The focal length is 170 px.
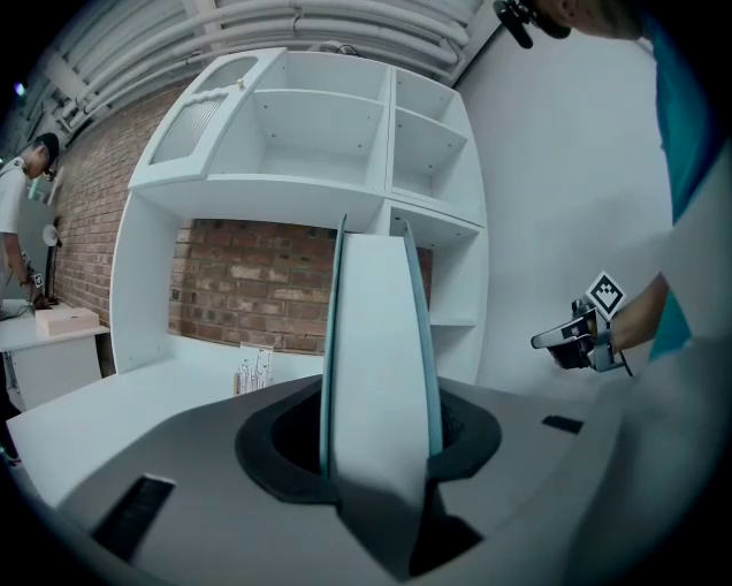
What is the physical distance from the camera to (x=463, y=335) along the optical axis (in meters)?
0.435

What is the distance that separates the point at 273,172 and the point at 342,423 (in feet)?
2.416

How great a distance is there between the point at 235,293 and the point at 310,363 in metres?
0.374

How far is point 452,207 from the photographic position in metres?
0.375

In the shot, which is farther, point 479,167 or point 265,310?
point 265,310

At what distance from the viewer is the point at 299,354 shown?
60.7cm

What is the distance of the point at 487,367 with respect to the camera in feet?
2.136

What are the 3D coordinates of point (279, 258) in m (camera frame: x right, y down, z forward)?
(-0.313, -0.124, 0.582)

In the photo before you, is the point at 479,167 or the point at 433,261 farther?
the point at 433,261

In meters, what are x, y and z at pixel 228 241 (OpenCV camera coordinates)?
(-0.513, -0.193, 0.536)

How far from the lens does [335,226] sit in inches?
21.16

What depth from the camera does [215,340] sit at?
53.3 cm

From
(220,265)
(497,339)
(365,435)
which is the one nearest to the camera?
(365,435)

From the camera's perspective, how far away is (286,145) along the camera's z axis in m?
0.503

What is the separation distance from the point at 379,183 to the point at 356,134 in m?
0.309

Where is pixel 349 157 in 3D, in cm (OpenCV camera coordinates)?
(-6.4, -51.9, 56.3)

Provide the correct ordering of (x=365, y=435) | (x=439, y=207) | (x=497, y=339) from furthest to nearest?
(x=497, y=339), (x=439, y=207), (x=365, y=435)

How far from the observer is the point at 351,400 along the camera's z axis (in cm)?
6.8

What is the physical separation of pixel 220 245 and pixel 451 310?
0.840 meters

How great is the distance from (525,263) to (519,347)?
0.325m

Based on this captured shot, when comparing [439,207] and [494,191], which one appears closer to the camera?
[439,207]

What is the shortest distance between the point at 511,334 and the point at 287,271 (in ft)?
2.945

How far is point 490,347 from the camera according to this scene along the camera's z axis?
25.77 inches
